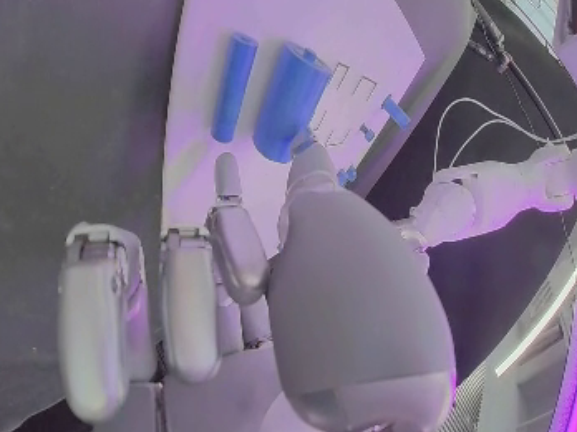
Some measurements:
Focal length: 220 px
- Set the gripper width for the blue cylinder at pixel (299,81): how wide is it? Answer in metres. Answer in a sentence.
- The blue cylinder at pixel (299,81) is approximately 0.029 metres in width.
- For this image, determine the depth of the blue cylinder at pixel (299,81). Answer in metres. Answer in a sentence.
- From the viewpoint of this photo, the blue cylinder at pixel (299,81) is 0.115 metres away.
